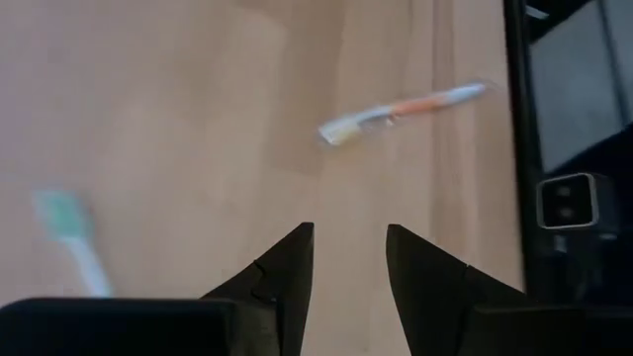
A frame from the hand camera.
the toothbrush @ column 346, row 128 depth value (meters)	0.251
